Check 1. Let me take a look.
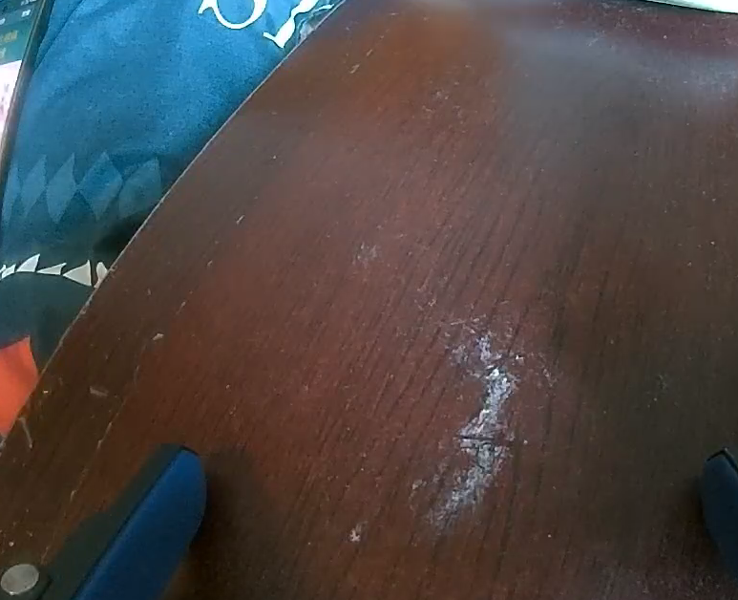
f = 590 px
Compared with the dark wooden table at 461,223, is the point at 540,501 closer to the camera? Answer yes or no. yes
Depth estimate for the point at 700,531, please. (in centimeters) 10.8
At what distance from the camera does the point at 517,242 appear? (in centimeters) 15.9
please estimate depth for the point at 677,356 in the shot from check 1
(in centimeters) 13.2
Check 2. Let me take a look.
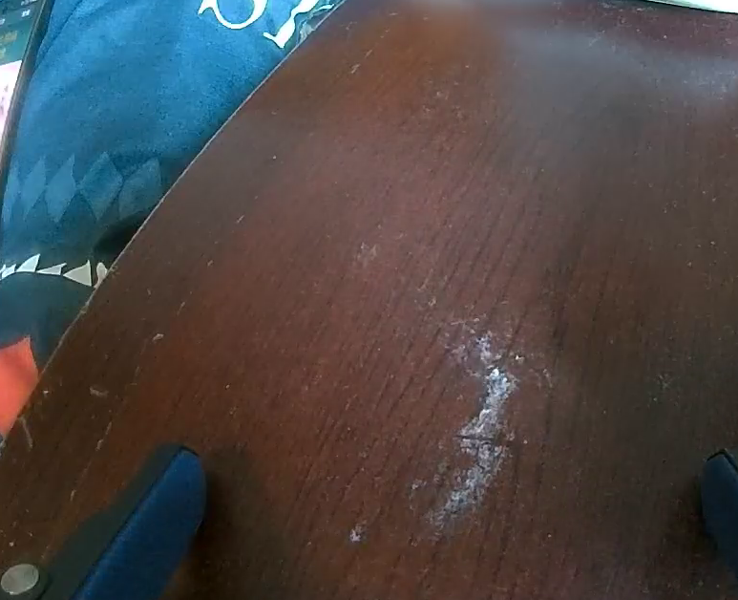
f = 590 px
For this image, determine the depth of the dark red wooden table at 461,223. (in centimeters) 16.5
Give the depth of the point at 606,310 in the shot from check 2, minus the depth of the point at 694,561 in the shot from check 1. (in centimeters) 3.9
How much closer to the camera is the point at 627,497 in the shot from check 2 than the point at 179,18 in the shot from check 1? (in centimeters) 12.9
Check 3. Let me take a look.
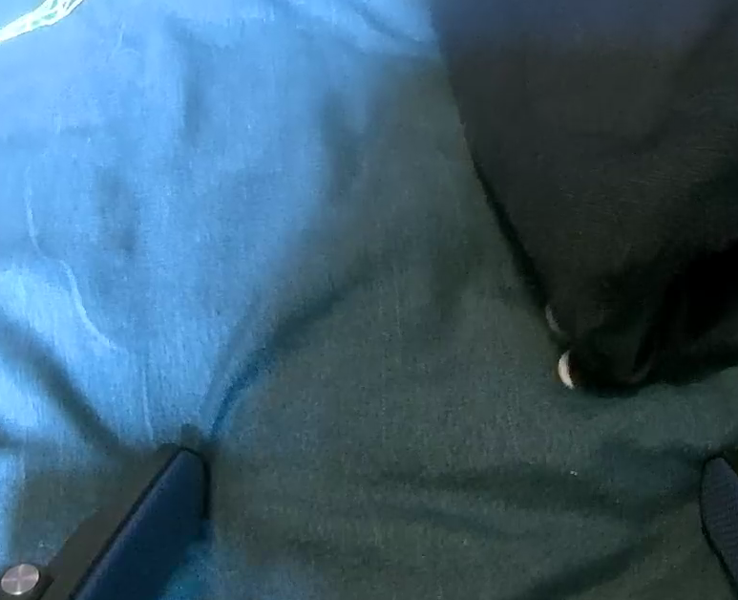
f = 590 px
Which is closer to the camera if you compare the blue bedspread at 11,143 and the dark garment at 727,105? dark garment
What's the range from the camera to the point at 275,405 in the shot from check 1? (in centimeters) 14.2
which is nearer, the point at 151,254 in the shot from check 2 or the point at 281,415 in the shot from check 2 point at 281,415 in the shot from check 2
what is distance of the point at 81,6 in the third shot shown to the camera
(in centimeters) 19.4
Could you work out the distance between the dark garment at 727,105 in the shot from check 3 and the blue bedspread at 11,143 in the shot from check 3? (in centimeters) 19.0
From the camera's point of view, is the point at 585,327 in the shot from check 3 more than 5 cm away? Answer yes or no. yes
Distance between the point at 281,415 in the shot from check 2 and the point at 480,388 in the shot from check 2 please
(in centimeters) 4.9
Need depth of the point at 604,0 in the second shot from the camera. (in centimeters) 22.6
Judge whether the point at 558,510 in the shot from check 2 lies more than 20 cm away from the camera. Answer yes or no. no
